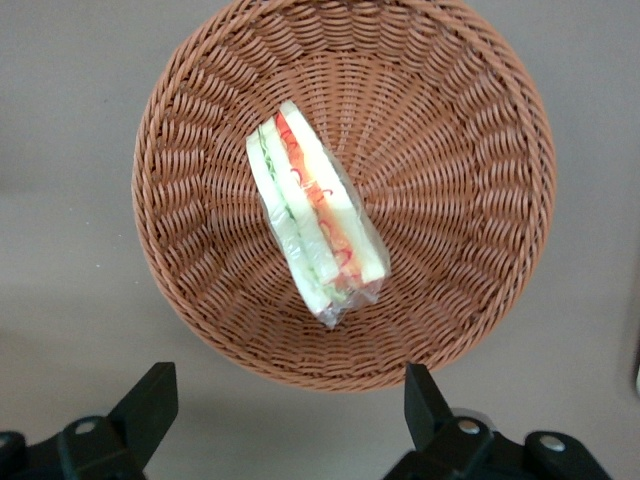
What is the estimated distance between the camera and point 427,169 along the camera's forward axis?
0.299 metres

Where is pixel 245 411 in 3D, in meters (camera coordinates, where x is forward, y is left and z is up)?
(0.373, 0.075, -0.161)

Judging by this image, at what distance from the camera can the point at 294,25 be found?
0.256 m

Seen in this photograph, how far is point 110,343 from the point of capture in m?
0.358

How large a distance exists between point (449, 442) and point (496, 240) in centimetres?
22.4

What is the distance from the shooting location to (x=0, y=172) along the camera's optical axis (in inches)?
12.65

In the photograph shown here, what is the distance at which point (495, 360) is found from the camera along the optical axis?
14.02 inches

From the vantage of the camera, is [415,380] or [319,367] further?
[319,367]

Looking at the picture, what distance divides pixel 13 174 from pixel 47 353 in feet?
0.543

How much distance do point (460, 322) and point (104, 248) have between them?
0.304 meters

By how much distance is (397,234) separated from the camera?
1.025 feet

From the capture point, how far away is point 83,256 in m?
0.338

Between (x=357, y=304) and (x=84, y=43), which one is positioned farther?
(x=84, y=43)

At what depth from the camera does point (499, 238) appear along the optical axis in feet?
0.949

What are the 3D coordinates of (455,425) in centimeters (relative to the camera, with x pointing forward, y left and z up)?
(10.5, -3.6, -4.9)

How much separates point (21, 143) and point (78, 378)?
0.217 m

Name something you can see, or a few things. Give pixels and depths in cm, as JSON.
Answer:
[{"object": "sandwich", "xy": [315, 220], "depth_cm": 22.2}]
